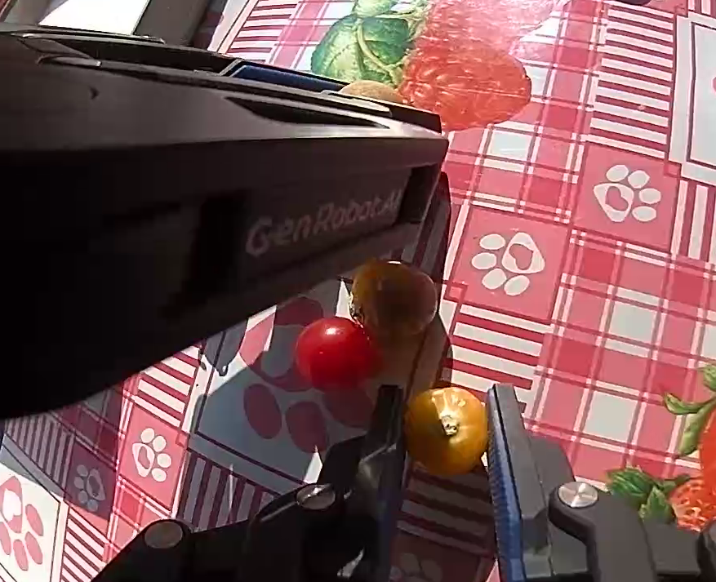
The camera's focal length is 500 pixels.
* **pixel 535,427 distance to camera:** 12 cm
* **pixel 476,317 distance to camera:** 13 cm
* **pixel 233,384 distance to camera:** 15 cm
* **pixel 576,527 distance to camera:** 7 cm
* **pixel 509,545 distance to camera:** 7 cm
